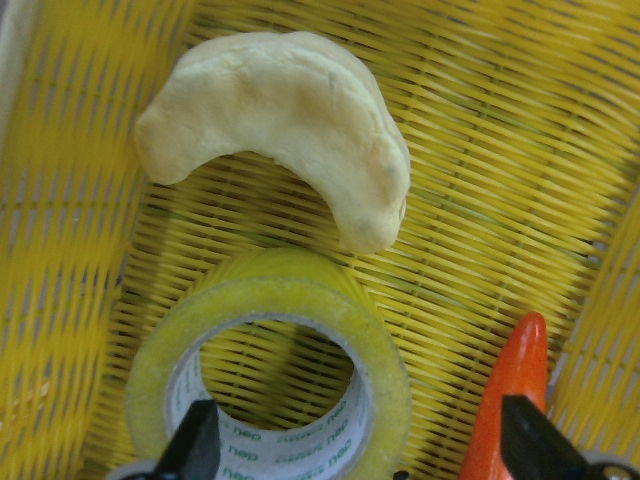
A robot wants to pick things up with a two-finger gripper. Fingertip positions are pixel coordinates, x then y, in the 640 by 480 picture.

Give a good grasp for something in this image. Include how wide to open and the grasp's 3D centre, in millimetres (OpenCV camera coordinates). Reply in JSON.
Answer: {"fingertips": [[267, 191], [325, 15]], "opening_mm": 74, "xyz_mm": [-11, -56, 191]}

